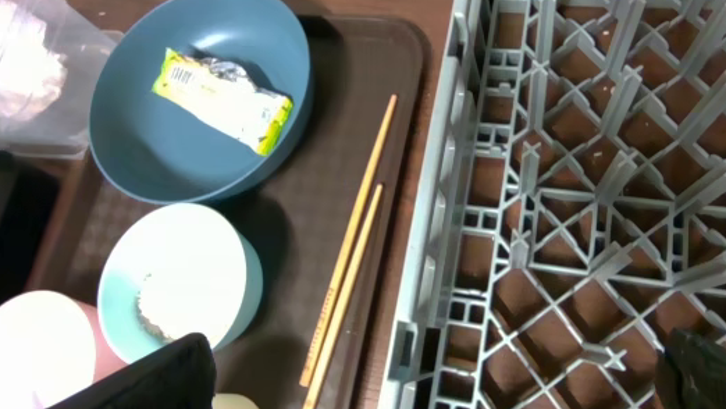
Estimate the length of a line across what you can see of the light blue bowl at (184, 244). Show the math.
Actual size ≈ 12.1 cm
Opposite edges: (99, 292), (261, 266)
Size in the image = √((261 − 99)² + (292 − 266)²) = 164 px
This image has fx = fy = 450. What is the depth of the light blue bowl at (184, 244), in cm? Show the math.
Distance from the camera = focal length × actual size ÷ size in the image = 450 × 12.1 ÷ 164 = 33.2 cm
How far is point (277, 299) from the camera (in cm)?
35.6
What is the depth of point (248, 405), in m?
0.33
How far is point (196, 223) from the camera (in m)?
0.35
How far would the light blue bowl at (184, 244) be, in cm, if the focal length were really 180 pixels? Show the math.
Distance from the camera = focal length × actual size ÷ size in the image = 180 × 12.1 ÷ 164 = 13.3 cm
